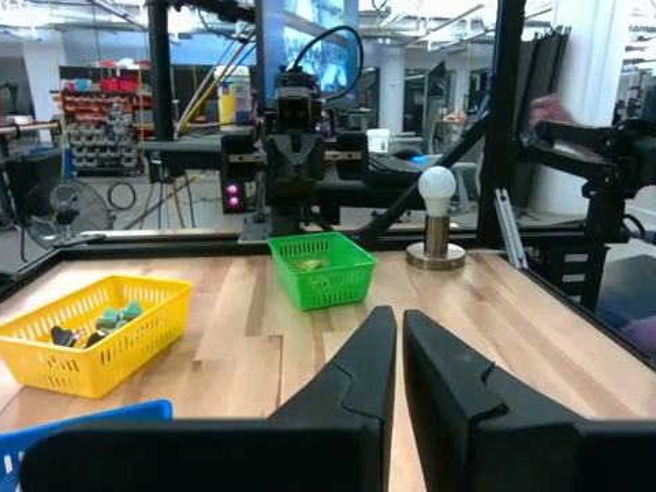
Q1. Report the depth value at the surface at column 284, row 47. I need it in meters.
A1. I'd estimate 0.970 m.

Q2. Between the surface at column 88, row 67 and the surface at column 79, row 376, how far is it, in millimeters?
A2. Somewhere around 4557 mm.

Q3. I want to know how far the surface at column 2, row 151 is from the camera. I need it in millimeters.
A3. The camera is 3718 mm from the surface at column 2, row 151.

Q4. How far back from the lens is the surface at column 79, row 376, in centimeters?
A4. 38.9 cm from the camera.

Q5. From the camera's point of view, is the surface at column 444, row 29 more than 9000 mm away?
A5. No

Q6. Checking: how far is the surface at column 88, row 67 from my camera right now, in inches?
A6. Looks like 162.7 in.

